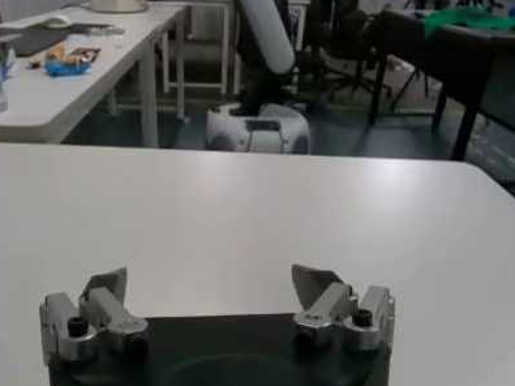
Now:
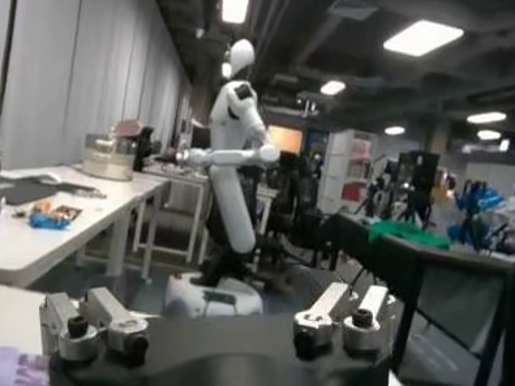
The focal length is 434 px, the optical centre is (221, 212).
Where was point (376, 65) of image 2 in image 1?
out of view
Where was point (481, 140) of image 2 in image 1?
out of view
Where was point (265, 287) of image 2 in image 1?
[308, 108]
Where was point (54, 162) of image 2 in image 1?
[59, 5]
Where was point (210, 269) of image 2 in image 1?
[248, 98]
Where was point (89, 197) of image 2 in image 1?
[105, 35]
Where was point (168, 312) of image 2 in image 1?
[212, 146]
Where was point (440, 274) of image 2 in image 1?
[510, 63]
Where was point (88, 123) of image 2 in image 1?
out of view
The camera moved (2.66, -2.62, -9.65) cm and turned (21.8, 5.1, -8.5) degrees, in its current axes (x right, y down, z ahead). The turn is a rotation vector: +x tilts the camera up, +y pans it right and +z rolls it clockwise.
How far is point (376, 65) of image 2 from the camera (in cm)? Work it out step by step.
Same point in image 1: out of view, so can't triangulate
Estimated depth ≈ 746.3 cm
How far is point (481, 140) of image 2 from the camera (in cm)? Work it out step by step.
Same point in image 1: out of view, so can't triangulate
Estimated depth ≈ 732.4 cm
